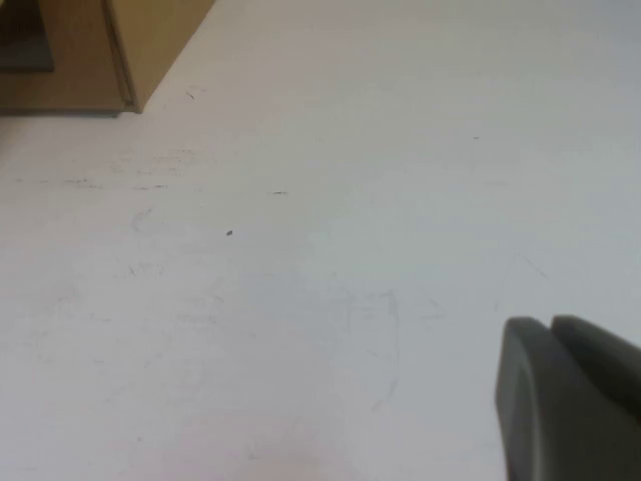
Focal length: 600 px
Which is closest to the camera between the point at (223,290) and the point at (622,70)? The point at (223,290).
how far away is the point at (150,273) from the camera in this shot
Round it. 32 cm.
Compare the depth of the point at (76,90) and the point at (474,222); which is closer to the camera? The point at (474,222).
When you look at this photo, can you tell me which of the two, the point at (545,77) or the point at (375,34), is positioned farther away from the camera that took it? The point at (375,34).
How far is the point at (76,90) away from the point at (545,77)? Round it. 37 cm.
